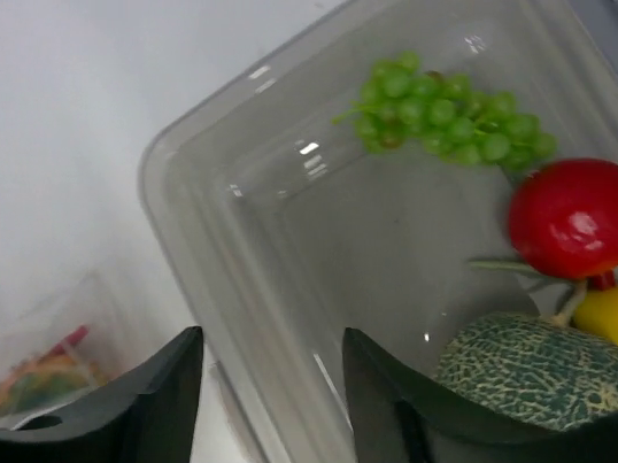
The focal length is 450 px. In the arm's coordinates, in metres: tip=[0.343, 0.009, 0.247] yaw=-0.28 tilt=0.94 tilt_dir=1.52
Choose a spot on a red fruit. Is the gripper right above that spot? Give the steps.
Red fruit: pixel (574, 213)
Where the gripper would land: (357, 312)
Gap right in the image ≈ 0.137 m
Gap up in the image ≈ 0.061 m
Image right, in the arm's axes = (cos(yaw), sin(yaw)) = (cos(-0.28), sin(-0.28)) = (0.961, -0.276)
Image up, in the arm's axes = (-sin(yaw), cos(yaw)) = (0.276, 0.961)
Move = gap right × image right + gap up × image up = 0.137 × (0.961, -0.276) + 0.061 × (0.276, 0.961) = (0.148, 0.021) m
Target = tip + move = (0.343, 0.009) + (0.148, 0.021) = (0.491, 0.030) m
Distance to move = √(0.148² + 0.021²) = 0.149 m
Lined up (within 0.02 m)? 0.149 ≥ 0.02, so no
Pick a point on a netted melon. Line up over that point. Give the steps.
Netted melon: pixel (541, 372)
Where the gripper would land: (357, 312)
Gap right in the image ≈ 0.109 m
Gap up in the image ≈ -0.027 m
Image right, in the arm's axes = (cos(yaw), sin(yaw)) = (cos(-0.28), sin(-0.28)) = (0.961, -0.276)
Image up, in the arm's axes = (-sin(yaw), cos(yaw)) = (0.276, 0.961)
Move = gap right × image right + gap up × image up = 0.109 × (0.961, -0.276) + (-0.027) × (0.276, 0.961) = (0.097, -0.056) m
Target = tip + move = (0.343, 0.009) + (0.097, -0.056) = (0.440, -0.047) m
Distance to move = √(0.097² + (-0.056)²) = 0.112 m
Lined up before moving (within 0.02 m)? 0.112 ≥ 0.02, so no
